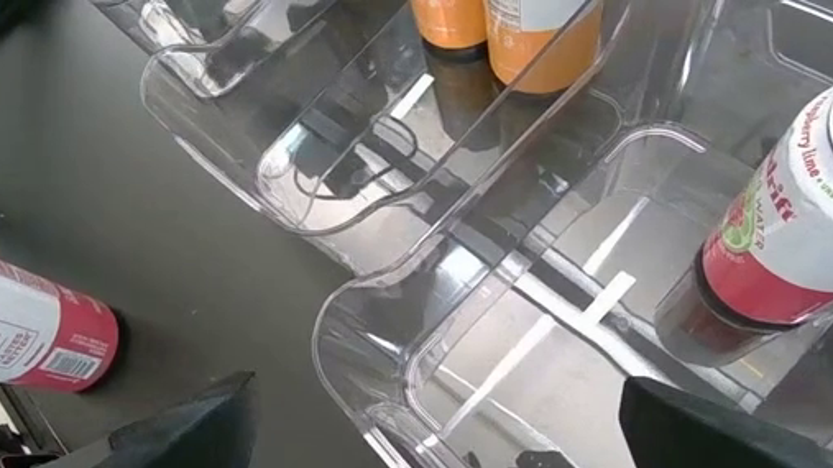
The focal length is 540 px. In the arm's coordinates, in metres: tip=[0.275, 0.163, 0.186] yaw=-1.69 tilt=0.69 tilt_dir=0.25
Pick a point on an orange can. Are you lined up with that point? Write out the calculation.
Orange can: at (449, 30)
Where the gripper would land if it went straight down: (515, 427)
Offset right in the image ≈ -0.025 m
Offset up in the image ≈ 0.250 m
Image right, in the arm's axes = (cos(yaw), sin(yaw)) = (cos(-1.69), sin(-1.69)) = (-0.119, -0.993)
Image up, in the arm's axes = (-sin(yaw), cos(yaw)) = (0.993, -0.119)
Move = offset right * image right + offset up * image up = -0.025 * (-0.119, -0.993) + 0.250 * (0.993, -0.119) = (0.251, -0.005) m
New position = tip + move = (0.275, 0.163) + (0.251, -0.005) = (0.526, 0.158) m
Distance to move = sqrt(0.251^2 + (-0.005)^2) = 0.251 m
Lined up (within 0.02 m)? 0.251 >= 0.02, so no
